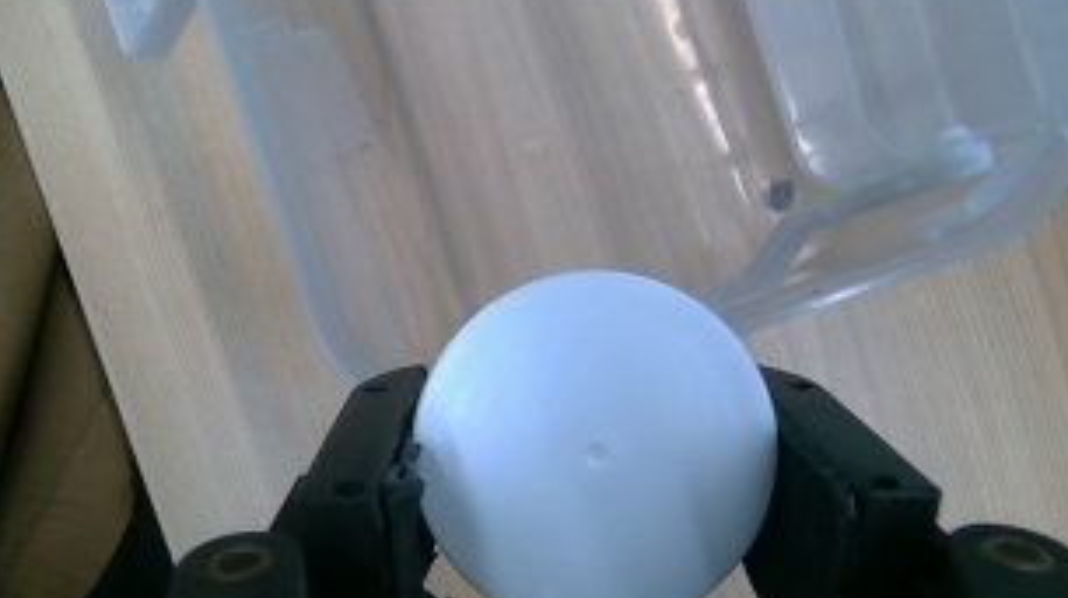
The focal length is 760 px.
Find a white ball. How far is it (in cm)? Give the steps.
Location: (597, 414)
Edge pixels: (421, 451), (775, 451)
Span in the image = 775 - 421 = 354 px
Physical span: about 3.5 cm
Depth = focal length * physical span / span in the image = 760 * 3.5 / 354 = 7.5 cm
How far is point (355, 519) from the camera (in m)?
0.064
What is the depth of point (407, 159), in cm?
26.9
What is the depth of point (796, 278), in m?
0.276
